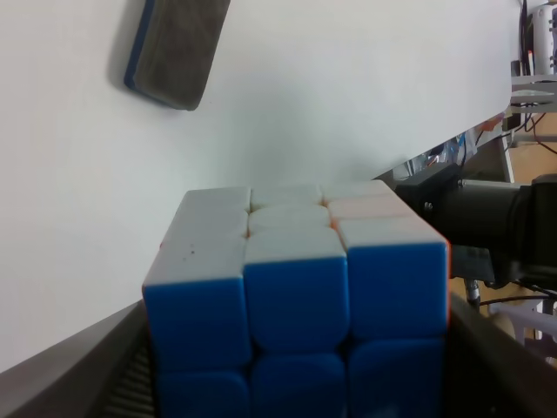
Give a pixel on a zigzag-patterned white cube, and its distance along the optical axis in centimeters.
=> There isn't a zigzag-patterned white cube in this view.
What's the straight distance from the spot at pixel (231, 306) over to the cube @ (296, 288)? I need it in centimeters.
=> Around 1.3 cm, point to point.
